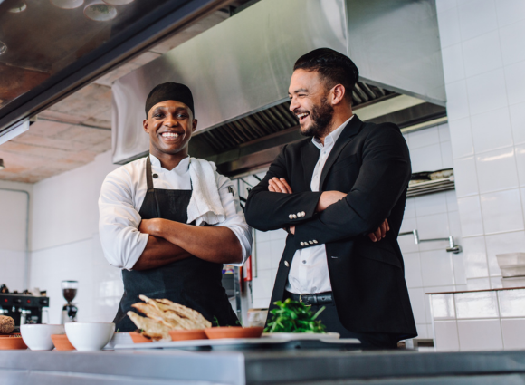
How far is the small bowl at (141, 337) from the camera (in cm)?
96.9
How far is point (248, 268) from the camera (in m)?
4.691
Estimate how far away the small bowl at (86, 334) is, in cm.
94.5
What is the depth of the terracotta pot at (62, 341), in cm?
103.5
